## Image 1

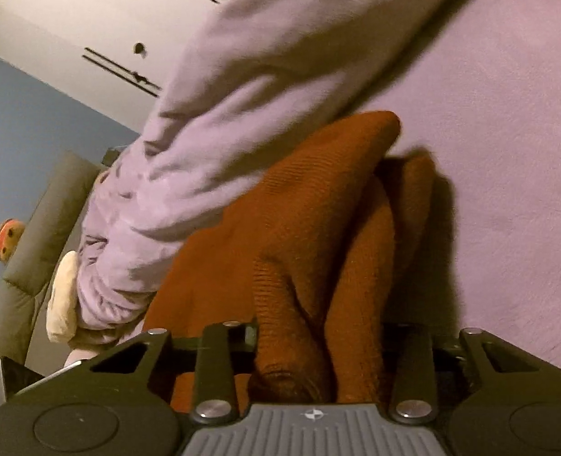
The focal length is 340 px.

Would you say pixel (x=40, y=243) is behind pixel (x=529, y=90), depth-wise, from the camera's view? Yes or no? Yes.
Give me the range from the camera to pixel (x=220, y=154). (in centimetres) Pixel (x=220, y=154) sits about 31.9 centimetres away.
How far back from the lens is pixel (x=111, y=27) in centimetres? 172.4 centimetres, roughly.
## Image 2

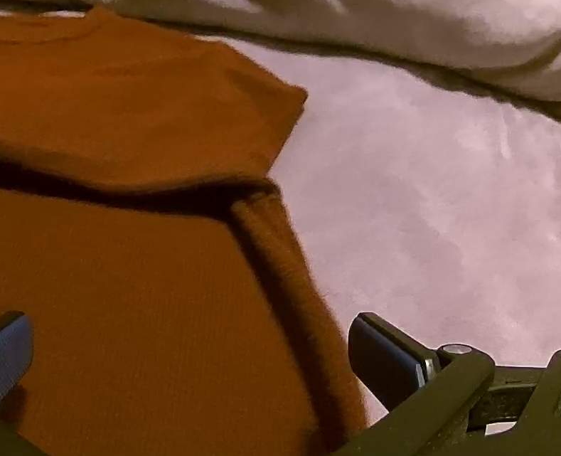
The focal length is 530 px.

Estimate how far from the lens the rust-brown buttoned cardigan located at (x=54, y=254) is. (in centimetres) I'd estimate 19.5 centimetres.
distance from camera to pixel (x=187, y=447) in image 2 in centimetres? That's 15.4 centimetres.
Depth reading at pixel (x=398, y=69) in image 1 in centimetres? Somewhere near 22.4 centimetres.
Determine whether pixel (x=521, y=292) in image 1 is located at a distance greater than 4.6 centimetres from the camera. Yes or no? Yes.
